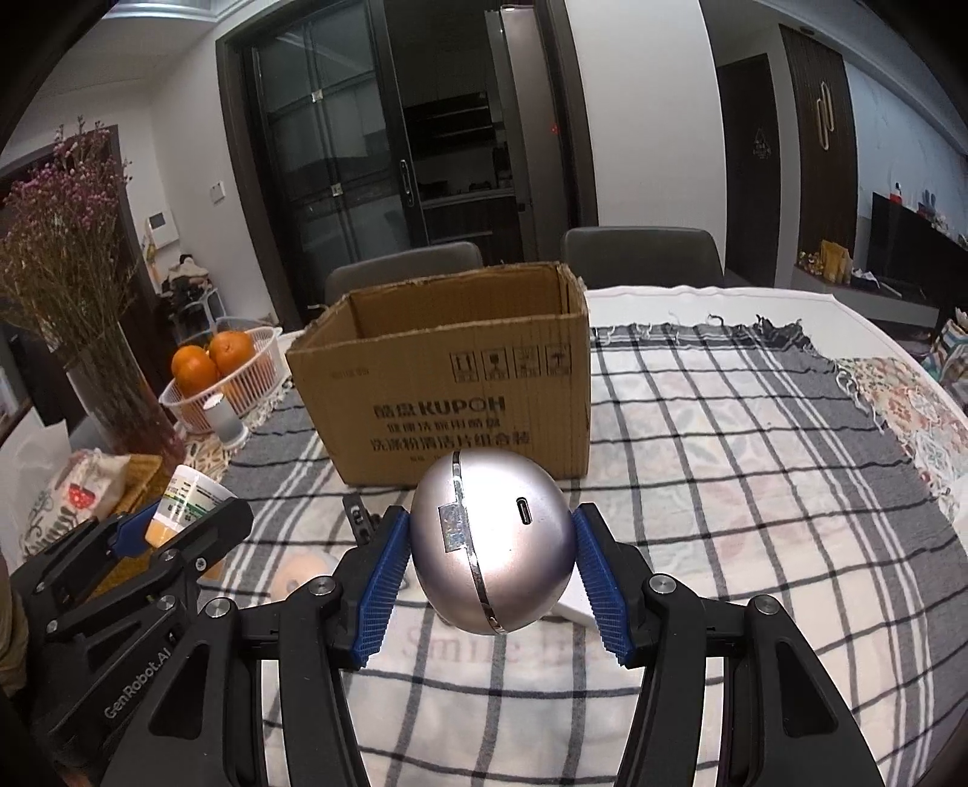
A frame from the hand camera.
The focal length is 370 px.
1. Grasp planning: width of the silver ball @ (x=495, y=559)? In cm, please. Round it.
It measures about 5 centimetres.
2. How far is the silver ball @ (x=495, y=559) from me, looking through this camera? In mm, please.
Close to 95 millimetres.
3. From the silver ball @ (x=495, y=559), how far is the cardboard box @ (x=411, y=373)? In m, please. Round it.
Straight line: 0.18 metres.
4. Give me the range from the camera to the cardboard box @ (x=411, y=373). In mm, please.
About 257 millimetres from the camera.
